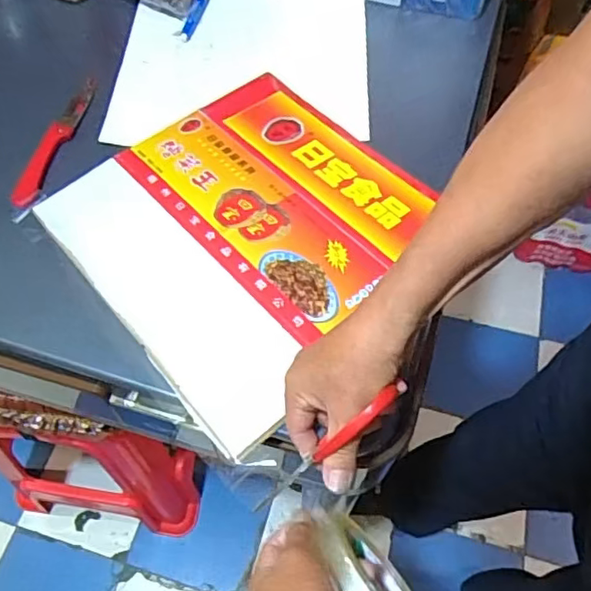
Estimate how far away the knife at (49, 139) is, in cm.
63.0
